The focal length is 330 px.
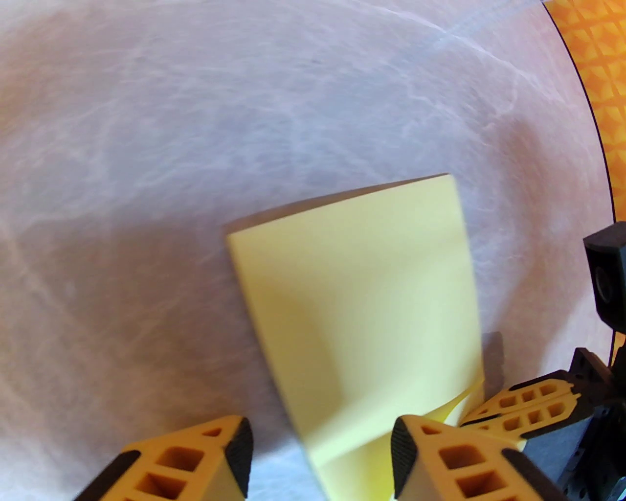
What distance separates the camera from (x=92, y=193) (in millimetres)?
73

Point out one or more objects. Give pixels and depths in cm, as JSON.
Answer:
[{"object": "paper", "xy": [362, 293], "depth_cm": 11.0}]

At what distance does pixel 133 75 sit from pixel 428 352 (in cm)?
14.7

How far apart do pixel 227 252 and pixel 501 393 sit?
155mm

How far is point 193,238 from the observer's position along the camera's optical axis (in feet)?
0.28

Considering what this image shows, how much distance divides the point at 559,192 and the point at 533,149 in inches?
2.00

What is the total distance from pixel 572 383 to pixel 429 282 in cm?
10.4

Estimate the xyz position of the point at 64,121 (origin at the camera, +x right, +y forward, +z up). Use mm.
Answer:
(-73, 67, 42)

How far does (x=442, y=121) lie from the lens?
12.8 cm

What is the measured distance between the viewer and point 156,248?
0.08 meters

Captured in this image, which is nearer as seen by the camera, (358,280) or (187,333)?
(187,333)

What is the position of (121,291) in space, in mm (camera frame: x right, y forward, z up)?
(-52, 78, -7)

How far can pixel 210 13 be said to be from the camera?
0.272ft

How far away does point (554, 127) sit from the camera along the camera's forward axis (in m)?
0.20

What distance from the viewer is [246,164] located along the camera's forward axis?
92mm

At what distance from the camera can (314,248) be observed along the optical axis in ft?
0.34

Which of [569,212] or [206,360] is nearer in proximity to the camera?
[206,360]

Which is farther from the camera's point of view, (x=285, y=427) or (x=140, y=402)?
(x=285, y=427)
